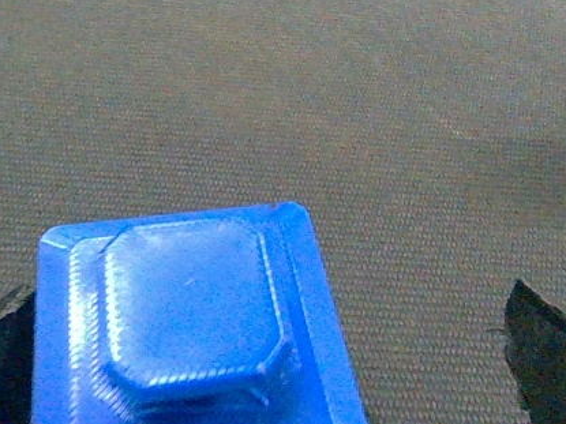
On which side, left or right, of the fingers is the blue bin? left
